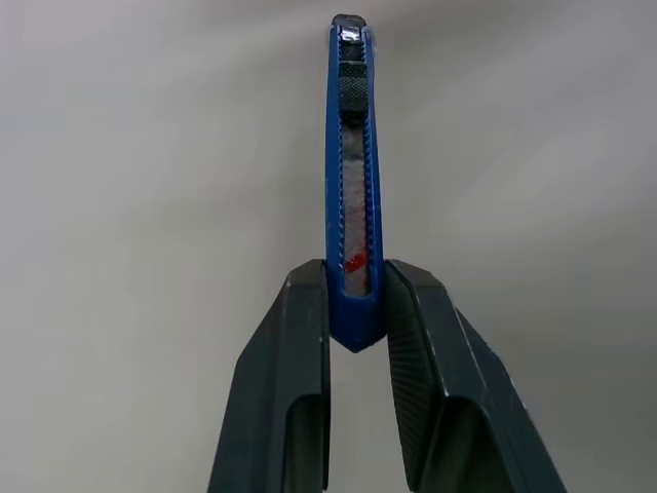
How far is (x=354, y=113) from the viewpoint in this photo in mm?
110

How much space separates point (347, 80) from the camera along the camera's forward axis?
0.377ft

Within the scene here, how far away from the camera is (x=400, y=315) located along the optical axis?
0.077m

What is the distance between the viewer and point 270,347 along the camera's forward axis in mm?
66

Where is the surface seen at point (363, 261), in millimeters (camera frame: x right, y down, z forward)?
(8, 3, 92)

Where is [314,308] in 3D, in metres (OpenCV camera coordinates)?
(-0.002, 0.011, 0.071)

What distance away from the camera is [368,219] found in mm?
96

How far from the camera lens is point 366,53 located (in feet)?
0.407

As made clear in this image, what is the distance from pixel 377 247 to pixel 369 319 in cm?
1.7

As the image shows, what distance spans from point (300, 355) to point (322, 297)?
1.3 cm

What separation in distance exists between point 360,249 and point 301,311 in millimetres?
28

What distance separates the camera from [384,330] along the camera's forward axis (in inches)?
3.42

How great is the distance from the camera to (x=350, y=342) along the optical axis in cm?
8.5

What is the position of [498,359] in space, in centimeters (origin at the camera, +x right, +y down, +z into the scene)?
(2.7, 1.8, 6.4)

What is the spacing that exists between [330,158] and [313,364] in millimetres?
58

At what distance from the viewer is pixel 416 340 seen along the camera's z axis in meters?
0.068
